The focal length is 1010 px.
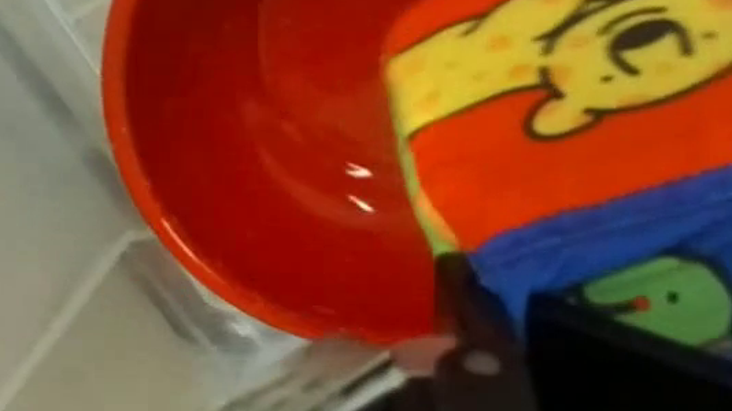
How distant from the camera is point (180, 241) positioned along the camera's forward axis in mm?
287

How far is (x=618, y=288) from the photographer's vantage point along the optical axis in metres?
0.145

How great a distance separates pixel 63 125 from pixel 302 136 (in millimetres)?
80

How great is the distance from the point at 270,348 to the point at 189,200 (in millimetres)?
93

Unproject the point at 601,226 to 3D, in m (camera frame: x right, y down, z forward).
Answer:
(0.032, 0.003, 0.137)

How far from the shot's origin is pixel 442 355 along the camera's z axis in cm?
12.0

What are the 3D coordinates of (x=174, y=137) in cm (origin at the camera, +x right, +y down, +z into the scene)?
(-5.6, -2.0, 29.2)

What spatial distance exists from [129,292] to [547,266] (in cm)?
23.3

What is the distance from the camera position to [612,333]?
0.135 meters

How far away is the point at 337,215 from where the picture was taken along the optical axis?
12.47 inches

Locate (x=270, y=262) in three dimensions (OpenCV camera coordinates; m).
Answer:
(-0.029, 0.017, 0.303)

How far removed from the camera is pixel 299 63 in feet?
1.011

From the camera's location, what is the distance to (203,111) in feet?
0.986

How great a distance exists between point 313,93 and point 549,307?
0.185 m

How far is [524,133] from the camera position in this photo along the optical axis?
5.86 inches

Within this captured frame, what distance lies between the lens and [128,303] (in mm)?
344
